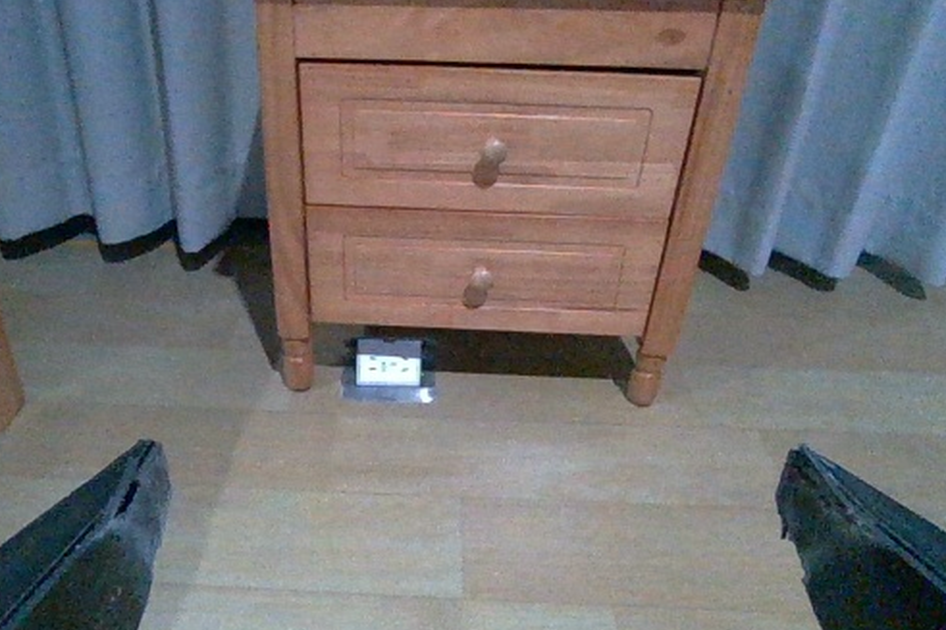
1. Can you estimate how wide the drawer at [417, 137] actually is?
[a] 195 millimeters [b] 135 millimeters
[b] 135 millimeters
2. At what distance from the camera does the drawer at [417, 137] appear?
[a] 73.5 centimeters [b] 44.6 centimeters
[a] 73.5 centimeters
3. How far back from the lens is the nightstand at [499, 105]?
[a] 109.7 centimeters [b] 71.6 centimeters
[b] 71.6 centimeters
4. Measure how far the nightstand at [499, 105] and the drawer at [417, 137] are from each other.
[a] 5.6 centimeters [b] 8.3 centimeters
[b] 8.3 centimeters
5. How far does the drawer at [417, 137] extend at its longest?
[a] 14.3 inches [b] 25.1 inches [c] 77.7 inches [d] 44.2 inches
[a] 14.3 inches
